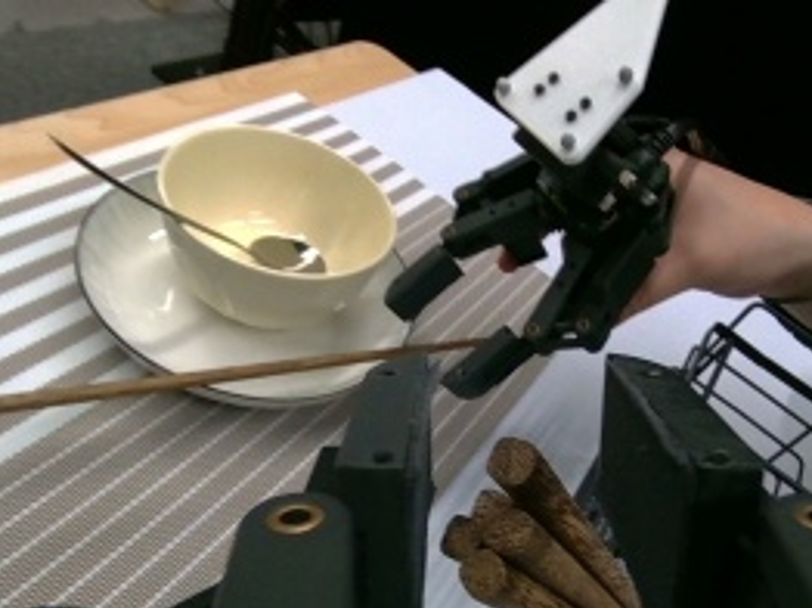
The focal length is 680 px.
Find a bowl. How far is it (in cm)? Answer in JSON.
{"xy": [255, 181], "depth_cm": 38.5}
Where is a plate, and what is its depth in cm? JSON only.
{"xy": [178, 336], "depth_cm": 34.6}
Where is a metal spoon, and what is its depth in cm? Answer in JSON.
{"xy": [286, 246], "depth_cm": 38.3}
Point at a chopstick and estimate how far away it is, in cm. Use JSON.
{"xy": [51, 395], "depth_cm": 26.8}
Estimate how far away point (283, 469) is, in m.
0.331
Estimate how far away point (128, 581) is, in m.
0.272
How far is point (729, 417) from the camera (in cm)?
48.9
